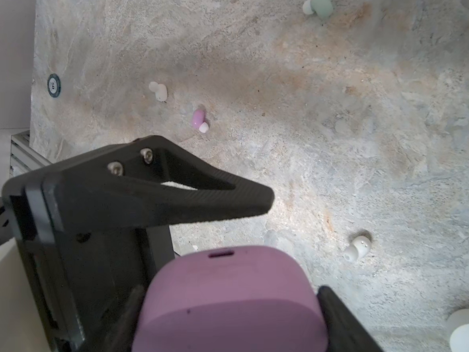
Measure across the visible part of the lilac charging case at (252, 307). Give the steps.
Real size ~ 5.3 cm
Opposite edges: (142, 307), (320, 307)
Apparent size = 320 - 142 = 178 px
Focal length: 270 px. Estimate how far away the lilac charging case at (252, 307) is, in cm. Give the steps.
Distance from the camera = focal length * real size / apparent size = 270 * 5.3 / 178 = 8.0 cm
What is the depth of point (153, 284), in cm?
8.8
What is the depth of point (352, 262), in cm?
26.3
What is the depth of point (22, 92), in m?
0.595
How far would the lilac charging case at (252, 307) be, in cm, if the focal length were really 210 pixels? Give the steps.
Distance from the camera = focal length * real size / apparent size = 210 * 5.3 / 178 = 6.3 cm
